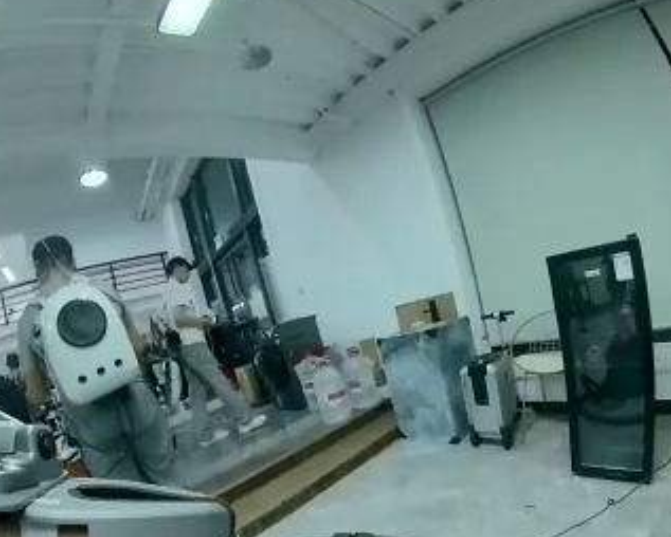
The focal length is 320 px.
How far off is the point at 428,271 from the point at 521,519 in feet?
6.417

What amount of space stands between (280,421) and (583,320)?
242.4cm

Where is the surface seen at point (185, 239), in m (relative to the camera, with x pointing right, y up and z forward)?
(-3.394, 0.774, 7.207)

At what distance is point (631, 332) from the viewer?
0.982 metres

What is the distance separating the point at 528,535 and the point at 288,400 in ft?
8.231

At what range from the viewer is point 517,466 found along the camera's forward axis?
1.347 metres

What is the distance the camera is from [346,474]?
5.878 feet

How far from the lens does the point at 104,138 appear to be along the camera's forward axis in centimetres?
209.4

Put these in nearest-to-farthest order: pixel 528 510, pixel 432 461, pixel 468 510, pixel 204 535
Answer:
pixel 204 535 < pixel 528 510 < pixel 468 510 < pixel 432 461

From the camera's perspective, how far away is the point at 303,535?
1.227 metres

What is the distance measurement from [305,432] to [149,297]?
6.222m

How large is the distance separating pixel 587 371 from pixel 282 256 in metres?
3.498

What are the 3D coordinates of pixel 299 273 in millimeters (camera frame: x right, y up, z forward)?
(-428, -56, 3875)

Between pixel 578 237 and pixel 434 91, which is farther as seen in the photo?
pixel 434 91

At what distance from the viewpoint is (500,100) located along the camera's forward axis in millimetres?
2285

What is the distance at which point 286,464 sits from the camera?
189.6 centimetres

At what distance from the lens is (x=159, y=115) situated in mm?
2396

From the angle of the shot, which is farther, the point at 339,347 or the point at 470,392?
the point at 339,347

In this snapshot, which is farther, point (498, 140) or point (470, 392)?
point (498, 140)

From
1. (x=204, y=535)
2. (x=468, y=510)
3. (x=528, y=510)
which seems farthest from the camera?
(x=468, y=510)

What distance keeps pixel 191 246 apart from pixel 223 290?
1.779 metres

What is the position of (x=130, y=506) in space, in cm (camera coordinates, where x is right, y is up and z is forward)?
(-10.2, -10.3, 10.7)

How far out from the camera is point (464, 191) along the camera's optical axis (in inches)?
101.06
